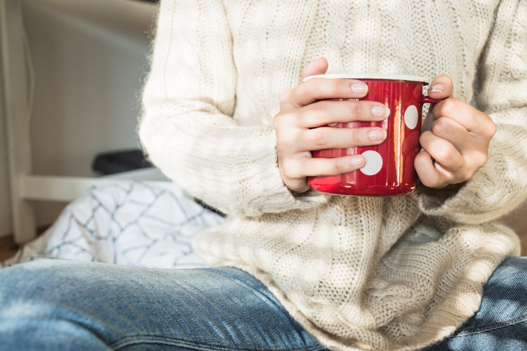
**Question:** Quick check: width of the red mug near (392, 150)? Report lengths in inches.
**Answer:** 3.9 inches.

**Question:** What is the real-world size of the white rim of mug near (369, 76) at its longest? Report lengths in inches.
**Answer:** 3.6 inches.

